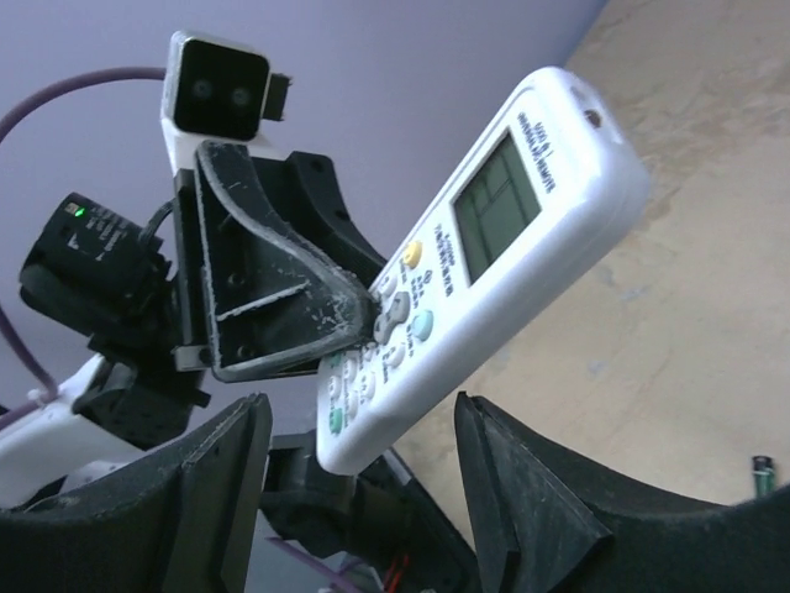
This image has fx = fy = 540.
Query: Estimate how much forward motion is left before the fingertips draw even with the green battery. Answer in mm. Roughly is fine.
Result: 51 millimetres
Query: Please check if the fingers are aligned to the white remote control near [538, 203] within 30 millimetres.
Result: No
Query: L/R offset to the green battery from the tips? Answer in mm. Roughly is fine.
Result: 223 millimetres to the right
